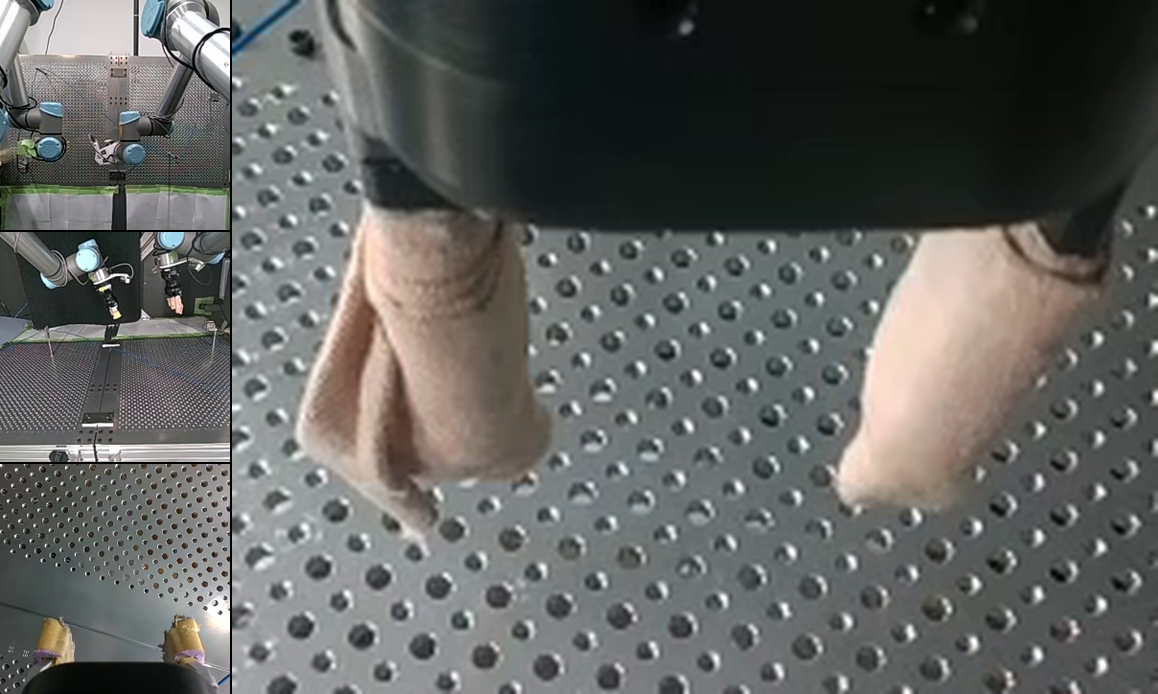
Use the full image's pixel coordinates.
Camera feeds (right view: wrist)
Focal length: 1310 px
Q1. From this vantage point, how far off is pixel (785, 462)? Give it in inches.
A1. 17.9 inches.

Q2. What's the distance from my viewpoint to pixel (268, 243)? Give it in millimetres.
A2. 489 millimetres.

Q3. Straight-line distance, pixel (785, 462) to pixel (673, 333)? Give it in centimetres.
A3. 6.4 centimetres.

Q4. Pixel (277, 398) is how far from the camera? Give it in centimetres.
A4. 45.7 centimetres.

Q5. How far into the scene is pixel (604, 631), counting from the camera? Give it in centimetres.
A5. 42.3 centimetres.

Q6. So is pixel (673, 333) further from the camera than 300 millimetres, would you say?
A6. Yes.

